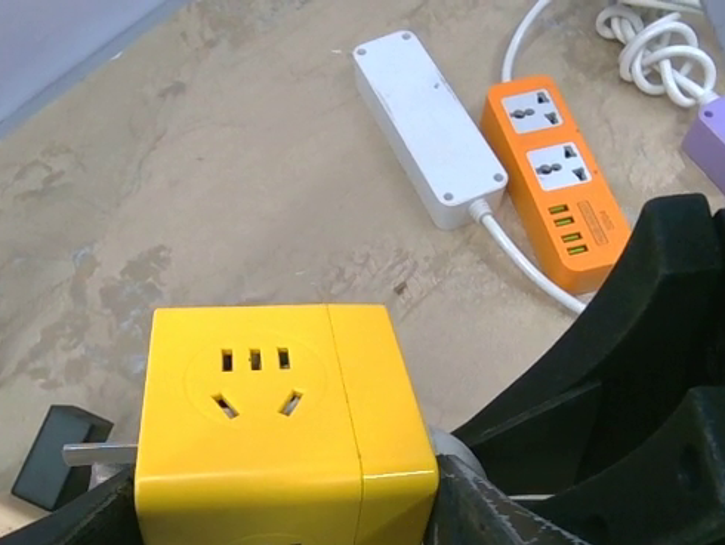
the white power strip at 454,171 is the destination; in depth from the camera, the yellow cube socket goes farther
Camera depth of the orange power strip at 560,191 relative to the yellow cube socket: farther.
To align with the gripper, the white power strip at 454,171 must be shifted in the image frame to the left.
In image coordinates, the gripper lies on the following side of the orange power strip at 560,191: left.
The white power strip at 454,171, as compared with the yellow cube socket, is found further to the right in the image.
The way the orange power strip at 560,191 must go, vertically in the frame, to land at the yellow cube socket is down.
